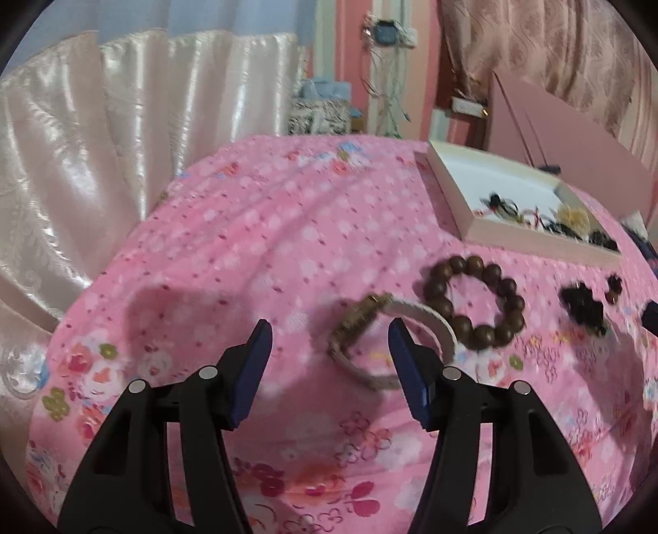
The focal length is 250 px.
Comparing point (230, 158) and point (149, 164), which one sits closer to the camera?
point (149, 164)

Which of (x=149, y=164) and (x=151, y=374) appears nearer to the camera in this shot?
(x=151, y=374)

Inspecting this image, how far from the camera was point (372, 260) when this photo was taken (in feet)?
0.70

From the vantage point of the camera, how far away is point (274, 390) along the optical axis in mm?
133

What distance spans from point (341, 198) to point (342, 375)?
19.1cm

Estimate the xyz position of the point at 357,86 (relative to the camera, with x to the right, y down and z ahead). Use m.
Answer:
(0.125, -0.741, 0.888)

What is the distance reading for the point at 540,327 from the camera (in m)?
0.16

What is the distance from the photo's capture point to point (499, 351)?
0.484 ft

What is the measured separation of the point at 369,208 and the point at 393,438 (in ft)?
0.72

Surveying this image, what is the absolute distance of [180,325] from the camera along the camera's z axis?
158 millimetres

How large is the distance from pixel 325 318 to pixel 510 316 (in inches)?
5.64

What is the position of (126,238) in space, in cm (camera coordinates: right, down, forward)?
(-23.9, -2.8, 23.1)

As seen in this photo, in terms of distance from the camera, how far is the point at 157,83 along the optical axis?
19.8cm

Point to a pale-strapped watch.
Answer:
(371,329)

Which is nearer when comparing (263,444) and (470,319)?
(263,444)

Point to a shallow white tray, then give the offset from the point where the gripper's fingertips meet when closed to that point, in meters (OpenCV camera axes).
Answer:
[535,240], offset (0.232, -0.058, 0.084)

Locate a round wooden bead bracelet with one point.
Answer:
[473, 303]

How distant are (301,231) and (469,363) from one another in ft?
0.57

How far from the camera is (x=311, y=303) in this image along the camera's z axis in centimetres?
17.8

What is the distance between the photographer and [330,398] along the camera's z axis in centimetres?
13.1
